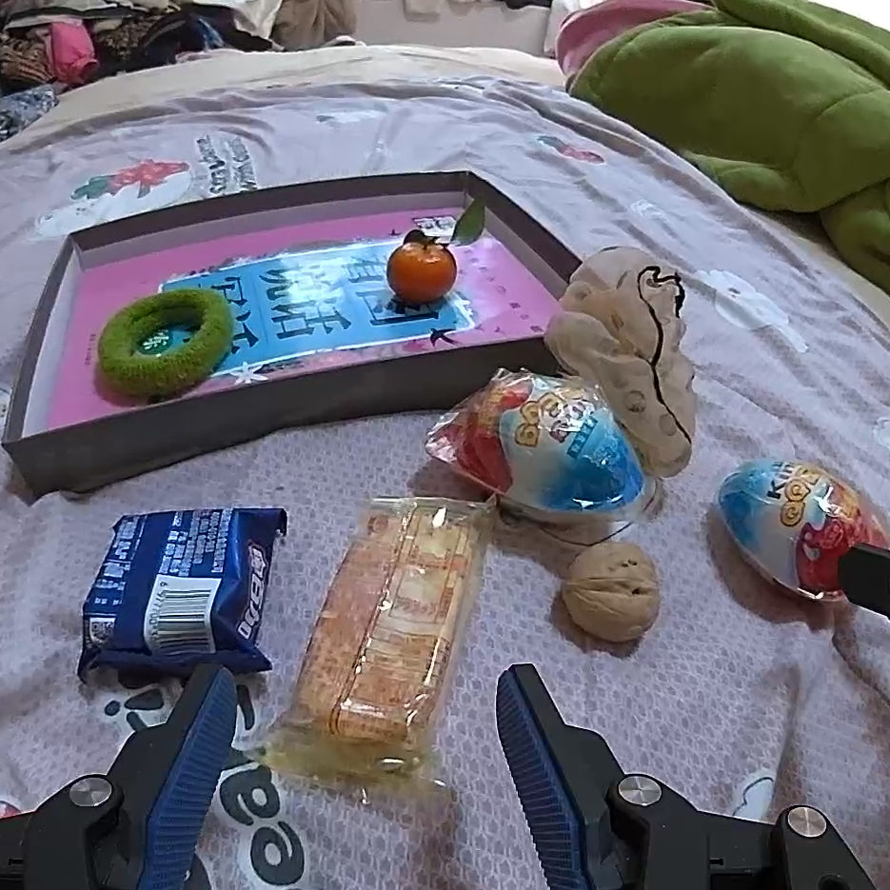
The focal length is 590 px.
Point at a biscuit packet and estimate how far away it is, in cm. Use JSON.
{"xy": [372, 681], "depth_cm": 14.7}
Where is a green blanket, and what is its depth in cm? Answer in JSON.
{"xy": [780, 109], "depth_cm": 41.3}
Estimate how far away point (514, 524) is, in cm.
20.7
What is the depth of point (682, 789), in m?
0.142
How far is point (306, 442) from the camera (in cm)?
24.2
